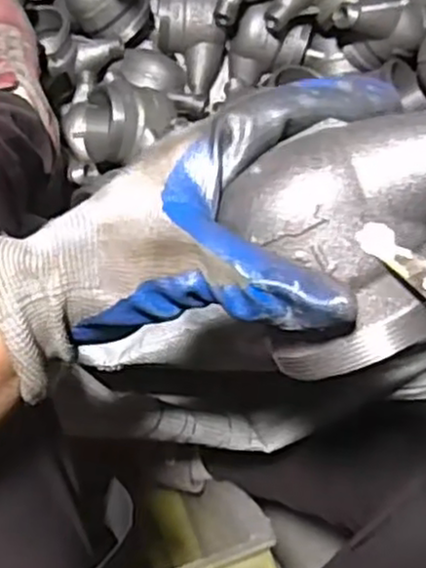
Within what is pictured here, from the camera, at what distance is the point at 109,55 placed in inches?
32.29

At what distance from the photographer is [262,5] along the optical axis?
32.36 inches

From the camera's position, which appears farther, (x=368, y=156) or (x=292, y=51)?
(x=292, y=51)

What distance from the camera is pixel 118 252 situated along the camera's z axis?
0.845 feet

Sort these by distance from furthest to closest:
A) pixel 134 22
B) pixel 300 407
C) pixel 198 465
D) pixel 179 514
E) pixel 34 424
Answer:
pixel 179 514, pixel 134 22, pixel 198 465, pixel 300 407, pixel 34 424

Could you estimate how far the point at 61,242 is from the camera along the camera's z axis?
26.7 centimetres

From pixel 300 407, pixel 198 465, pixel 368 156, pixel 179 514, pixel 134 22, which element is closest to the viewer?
pixel 368 156

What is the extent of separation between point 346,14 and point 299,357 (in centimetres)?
58.8

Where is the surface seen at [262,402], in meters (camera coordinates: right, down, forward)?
(0.040, 0.097, 0.600)

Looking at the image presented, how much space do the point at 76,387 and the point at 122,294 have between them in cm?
26.0

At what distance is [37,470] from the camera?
0.367 metres

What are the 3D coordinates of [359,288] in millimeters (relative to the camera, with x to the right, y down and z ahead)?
(51, 2, 265)

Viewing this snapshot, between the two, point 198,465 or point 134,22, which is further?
point 134,22

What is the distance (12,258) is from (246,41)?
641 mm

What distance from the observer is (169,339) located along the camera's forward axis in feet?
1.670

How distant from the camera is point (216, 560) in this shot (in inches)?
19.21

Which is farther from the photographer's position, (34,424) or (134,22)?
(134,22)

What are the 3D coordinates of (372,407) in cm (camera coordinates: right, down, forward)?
(12.6, 9.9, 59.2)

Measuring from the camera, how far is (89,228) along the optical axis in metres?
0.266

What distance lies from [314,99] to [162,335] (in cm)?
25.7

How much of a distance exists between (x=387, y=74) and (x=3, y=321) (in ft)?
2.095

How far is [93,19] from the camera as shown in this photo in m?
0.824

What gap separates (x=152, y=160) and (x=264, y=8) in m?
0.604
